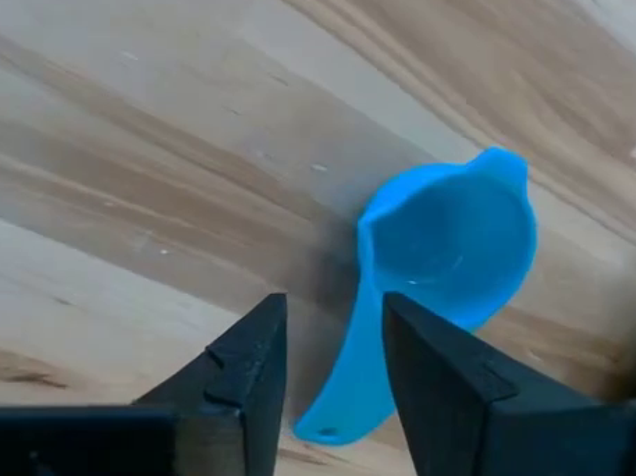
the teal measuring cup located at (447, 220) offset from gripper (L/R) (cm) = right 4.7
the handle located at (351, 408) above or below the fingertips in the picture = below
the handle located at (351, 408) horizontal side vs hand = right
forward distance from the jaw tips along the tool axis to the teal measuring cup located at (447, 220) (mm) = 69
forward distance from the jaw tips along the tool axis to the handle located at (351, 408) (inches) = 2.0
